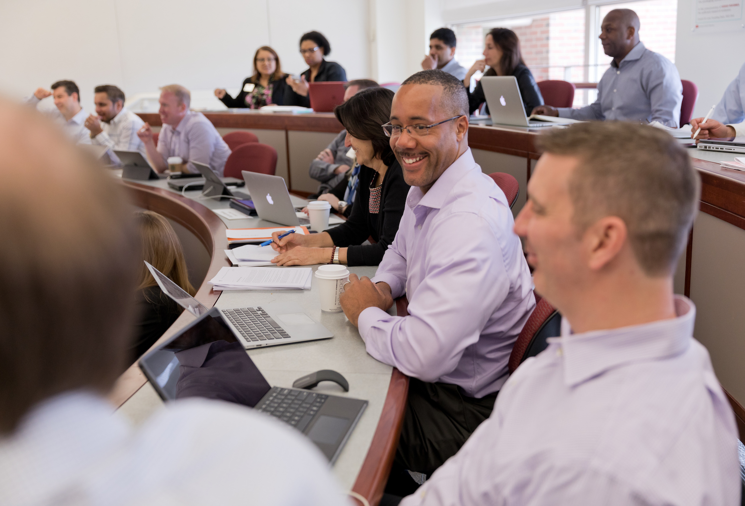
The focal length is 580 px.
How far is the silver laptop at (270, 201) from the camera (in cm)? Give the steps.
Opposite edges: (242, 171), (299, 224)
Actual span: about 36.2 cm
Span in the image = sqrt((299 - 242)^2 + (224 - 171)^2) = 78 px
Distance from the camera = focal length * actual span / span in the image = 580 * 36.2 / 78 = 269.2 cm
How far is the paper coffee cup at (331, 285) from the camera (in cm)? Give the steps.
Opposite edges: (331, 264), (331, 311)
Actual span: about 12.9 cm
Span in the image = 311 - 264 = 47 px
Distance from the camera = focal length * actual span / span in the image = 580 * 12.9 / 47 = 159.2 cm
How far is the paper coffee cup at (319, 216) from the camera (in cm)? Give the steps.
Opposite edges: (318, 200), (318, 232)
Actual span: about 14.3 cm
Span in the image = 232 - 200 = 32 px
Distance from the camera = focal length * actual span / span in the image = 580 * 14.3 / 32 = 259.2 cm
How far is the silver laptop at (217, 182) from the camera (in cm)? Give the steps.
Opposite edges: (192, 160), (245, 199)
Actual span: about 39.0 cm
Span in the image = sqrt((245 - 192)^2 + (199 - 160)^2) = 66 px
Distance from the camera = focal length * actual span / span in the image = 580 * 39.0 / 66 = 342.7 cm
